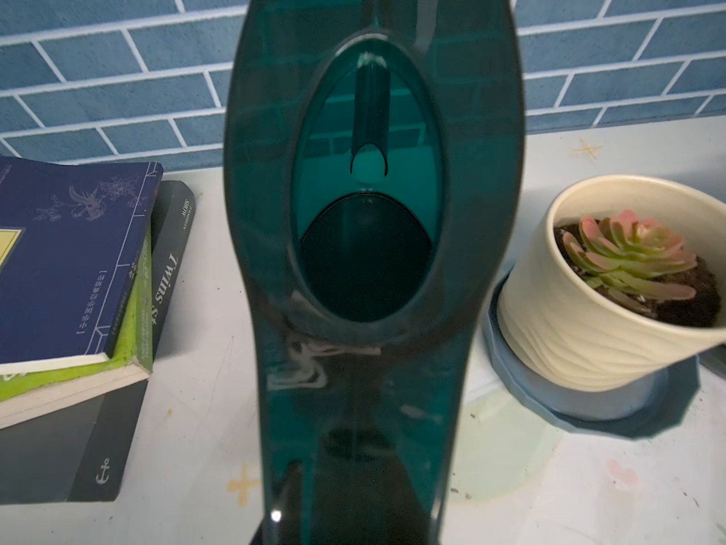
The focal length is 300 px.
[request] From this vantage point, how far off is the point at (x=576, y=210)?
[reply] About 8.3 in.
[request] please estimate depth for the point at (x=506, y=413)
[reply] About 8.7 in.
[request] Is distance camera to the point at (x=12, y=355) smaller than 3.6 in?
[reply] No.
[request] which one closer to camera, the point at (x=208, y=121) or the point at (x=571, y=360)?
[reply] The point at (x=571, y=360).
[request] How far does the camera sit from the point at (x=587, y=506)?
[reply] About 7.6 in.
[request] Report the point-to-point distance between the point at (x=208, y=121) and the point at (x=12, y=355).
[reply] About 11.7 in.
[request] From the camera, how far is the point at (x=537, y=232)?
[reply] About 7.7 in.
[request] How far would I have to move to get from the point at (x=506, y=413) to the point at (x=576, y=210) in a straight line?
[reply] About 5.4 in.
